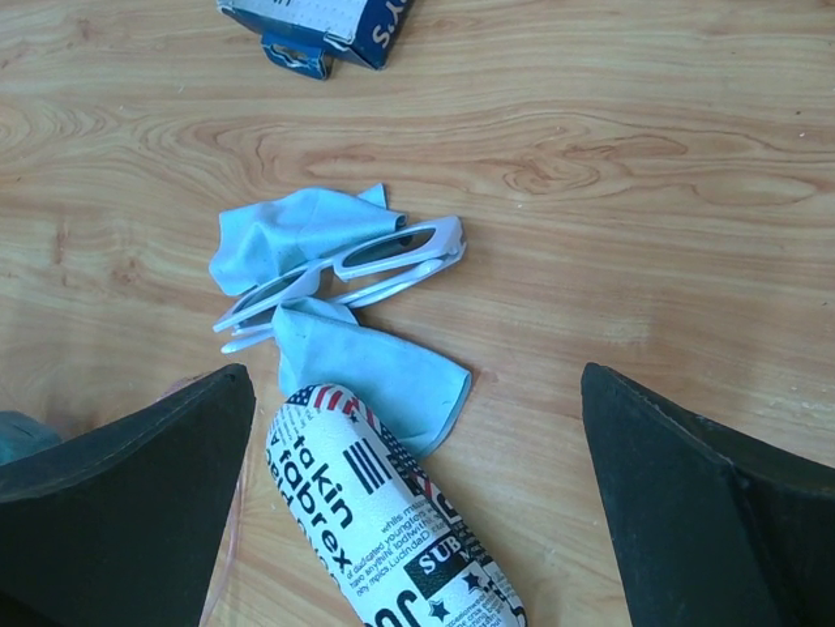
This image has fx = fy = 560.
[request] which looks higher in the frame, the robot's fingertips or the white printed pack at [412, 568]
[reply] the robot's fingertips
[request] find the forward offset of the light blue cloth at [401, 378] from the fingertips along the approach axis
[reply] 7.2 cm
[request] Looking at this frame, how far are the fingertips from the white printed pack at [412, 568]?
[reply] 12.3 cm
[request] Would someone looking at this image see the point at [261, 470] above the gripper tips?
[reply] no
